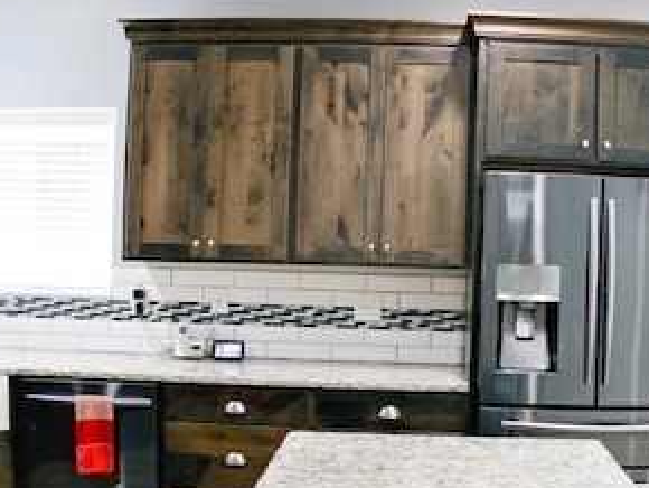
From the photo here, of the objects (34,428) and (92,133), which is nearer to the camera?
(34,428)

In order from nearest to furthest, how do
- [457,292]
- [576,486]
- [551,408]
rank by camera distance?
[576,486]
[551,408]
[457,292]

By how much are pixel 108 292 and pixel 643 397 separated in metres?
2.54

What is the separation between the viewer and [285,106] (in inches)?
140

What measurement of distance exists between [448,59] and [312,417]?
1.63 meters

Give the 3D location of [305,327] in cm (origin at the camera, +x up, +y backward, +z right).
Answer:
(-41, -388, -8)

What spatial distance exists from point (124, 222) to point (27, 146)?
82cm

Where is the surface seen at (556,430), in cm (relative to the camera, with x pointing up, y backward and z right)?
(-74, -306, 92)

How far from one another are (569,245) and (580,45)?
0.84 m

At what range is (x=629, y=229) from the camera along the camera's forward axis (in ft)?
10.1

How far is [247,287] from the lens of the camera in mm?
3924

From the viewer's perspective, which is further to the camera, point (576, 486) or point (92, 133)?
point (92, 133)

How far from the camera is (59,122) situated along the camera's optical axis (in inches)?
163

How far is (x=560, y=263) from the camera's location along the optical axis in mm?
3086

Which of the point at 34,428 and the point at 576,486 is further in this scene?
the point at 34,428

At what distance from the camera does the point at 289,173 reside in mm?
3546

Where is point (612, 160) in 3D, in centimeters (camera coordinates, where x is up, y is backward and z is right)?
(35, -320, 119)

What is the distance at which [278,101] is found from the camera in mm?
3563

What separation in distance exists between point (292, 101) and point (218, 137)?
36 cm

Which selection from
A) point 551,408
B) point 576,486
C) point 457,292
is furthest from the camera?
point 457,292

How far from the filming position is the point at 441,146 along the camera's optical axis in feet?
11.3

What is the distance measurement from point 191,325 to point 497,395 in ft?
5.21

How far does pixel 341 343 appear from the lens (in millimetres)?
3846
